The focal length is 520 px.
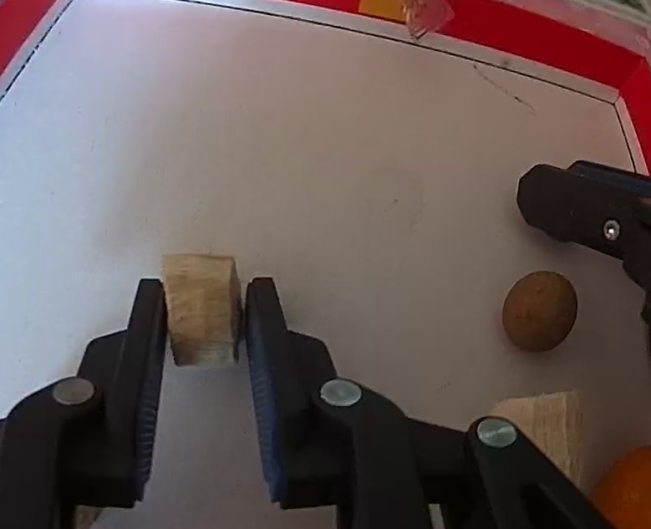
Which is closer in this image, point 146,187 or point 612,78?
point 146,187

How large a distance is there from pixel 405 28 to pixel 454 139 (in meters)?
0.05

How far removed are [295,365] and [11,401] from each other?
77mm

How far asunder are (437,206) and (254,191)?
57 mm

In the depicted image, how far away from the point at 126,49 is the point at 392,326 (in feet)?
0.44

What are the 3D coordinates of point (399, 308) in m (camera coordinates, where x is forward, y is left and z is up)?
(0.141, -0.021, -0.012)

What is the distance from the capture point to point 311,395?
0.08 metres

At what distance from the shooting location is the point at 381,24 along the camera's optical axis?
7.38 inches

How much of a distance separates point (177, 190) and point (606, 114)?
7.17 inches

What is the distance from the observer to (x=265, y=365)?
8.7cm

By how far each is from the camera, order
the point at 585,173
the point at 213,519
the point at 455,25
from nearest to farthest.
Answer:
the point at 213,519 < the point at 585,173 < the point at 455,25

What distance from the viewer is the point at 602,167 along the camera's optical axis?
0.15 metres

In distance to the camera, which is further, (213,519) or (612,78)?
(612,78)

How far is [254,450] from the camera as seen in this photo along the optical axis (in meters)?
0.12

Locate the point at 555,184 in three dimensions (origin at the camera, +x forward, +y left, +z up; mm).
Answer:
(141, -69, 20)

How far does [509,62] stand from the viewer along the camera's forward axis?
19.6cm

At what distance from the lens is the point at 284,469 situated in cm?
7.0

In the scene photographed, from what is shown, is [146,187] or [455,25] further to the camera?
[455,25]

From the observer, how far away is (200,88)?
0.535 ft

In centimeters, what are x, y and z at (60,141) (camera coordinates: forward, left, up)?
(14.4, 8.3, 3.8)

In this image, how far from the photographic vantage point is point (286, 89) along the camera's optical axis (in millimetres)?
169

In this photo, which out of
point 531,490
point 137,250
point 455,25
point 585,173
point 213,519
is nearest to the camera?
point 531,490
